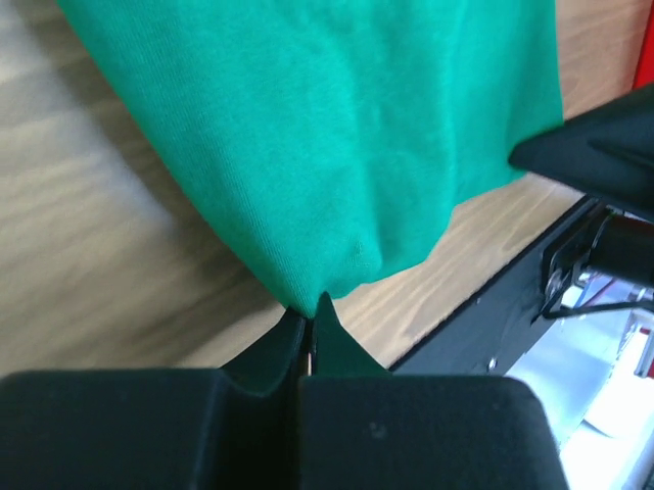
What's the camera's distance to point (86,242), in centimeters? The camera is 10.9cm from point (86,242).
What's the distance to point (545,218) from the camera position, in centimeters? I'd say 32.2cm.
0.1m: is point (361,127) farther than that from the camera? Yes.
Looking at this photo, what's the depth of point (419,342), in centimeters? I'd estimate 25.8cm.
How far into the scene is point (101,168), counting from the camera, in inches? Roughly 4.2in from the viewpoint.
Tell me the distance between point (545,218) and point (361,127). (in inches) About 9.3in, straight-line.
